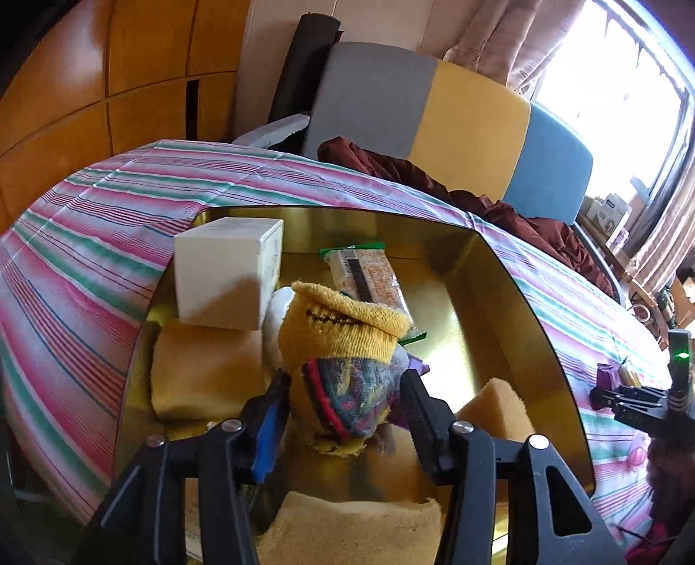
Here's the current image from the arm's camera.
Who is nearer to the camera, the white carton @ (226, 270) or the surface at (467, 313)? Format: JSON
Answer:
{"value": "white carton @ (226, 270)"}
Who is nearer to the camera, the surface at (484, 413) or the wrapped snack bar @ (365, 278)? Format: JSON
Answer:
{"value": "surface at (484, 413)"}
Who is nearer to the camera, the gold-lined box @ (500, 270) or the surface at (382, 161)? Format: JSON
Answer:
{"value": "gold-lined box @ (500, 270)"}
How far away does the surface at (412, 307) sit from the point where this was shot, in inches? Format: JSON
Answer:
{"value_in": 9.0}
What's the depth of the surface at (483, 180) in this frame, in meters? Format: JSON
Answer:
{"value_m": 0.776}
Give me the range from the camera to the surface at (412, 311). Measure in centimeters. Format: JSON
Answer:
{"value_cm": 22.6}
